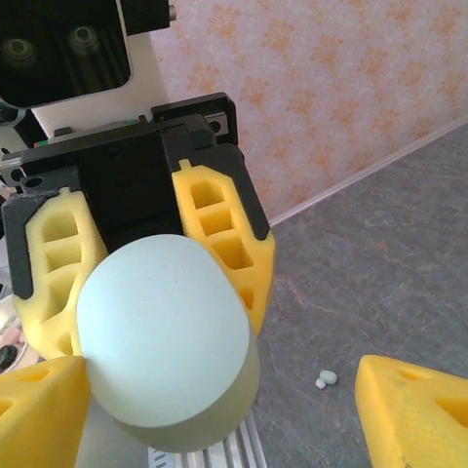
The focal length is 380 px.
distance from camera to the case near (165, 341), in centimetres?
approximately 8.7 centimetres

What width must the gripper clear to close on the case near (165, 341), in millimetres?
approximately 39 millimetres

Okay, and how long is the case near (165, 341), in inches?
approximately 2.3 inches

